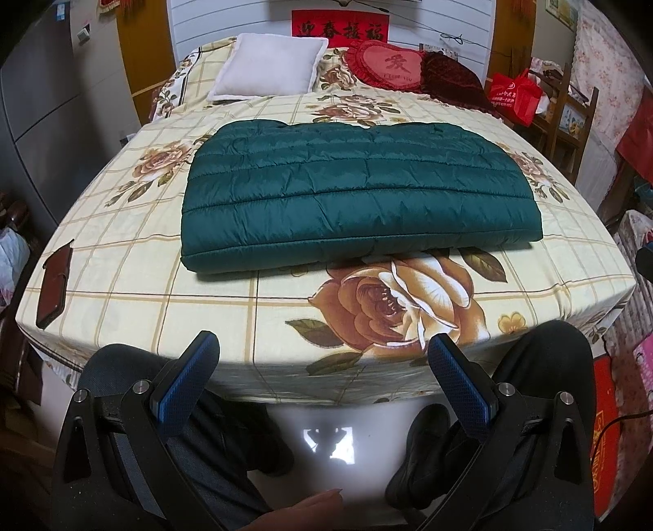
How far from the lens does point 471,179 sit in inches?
9.62

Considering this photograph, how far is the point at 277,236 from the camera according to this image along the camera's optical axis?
0.726 feet

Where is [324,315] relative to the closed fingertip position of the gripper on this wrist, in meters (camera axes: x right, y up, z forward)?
(0.001, -0.011, 0.109)

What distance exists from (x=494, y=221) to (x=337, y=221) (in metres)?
0.185

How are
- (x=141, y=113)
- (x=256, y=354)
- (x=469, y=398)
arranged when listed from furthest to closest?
(x=141, y=113), (x=256, y=354), (x=469, y=398)

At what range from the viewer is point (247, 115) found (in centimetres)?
59.3

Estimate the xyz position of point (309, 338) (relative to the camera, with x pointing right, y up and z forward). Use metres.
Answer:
(-0.013, -0.065, 0.227)

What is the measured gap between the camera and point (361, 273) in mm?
265

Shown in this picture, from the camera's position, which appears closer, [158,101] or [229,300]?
[229,300]

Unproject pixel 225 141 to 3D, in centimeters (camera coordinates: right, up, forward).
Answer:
(-13.0, 16.7, 28.4)

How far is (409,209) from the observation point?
0.224 metres

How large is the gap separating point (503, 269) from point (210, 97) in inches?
39.83

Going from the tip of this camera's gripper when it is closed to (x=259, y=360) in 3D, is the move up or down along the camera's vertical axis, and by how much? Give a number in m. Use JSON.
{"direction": "down", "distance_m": 0.049}

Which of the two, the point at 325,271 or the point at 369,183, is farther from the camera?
the point at 325,271

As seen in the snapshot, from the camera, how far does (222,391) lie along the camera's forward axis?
281 millimetres

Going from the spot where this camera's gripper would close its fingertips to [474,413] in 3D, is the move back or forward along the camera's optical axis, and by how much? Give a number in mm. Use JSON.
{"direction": "back", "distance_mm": 68}

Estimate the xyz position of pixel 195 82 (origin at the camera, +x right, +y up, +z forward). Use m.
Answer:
(-0.528, 0.767, 0.723)

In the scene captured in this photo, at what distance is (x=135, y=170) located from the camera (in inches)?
17.50

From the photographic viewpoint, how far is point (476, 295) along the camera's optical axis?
0.246 metres

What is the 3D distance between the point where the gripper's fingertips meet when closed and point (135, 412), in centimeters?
9.8

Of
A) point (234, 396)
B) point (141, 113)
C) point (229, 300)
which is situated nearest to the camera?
point (229, 300)

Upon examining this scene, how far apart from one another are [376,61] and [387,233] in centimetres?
116.4

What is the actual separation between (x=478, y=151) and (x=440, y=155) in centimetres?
9.4

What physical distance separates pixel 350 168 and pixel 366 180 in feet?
0.071

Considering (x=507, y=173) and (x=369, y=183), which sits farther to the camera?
(x=507, y=173)

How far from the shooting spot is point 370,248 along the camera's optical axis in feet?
0.801

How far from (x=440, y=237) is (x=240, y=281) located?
21.7cm
